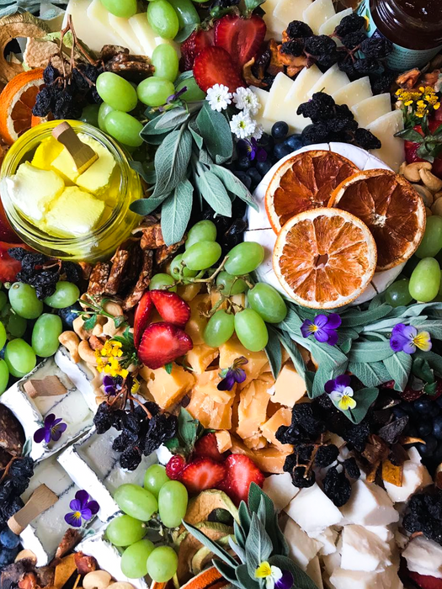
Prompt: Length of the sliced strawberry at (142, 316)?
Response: 37 millimeters.

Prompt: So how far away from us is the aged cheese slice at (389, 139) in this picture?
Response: 524 millimeters.

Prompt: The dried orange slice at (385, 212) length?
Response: 60 millimeters.

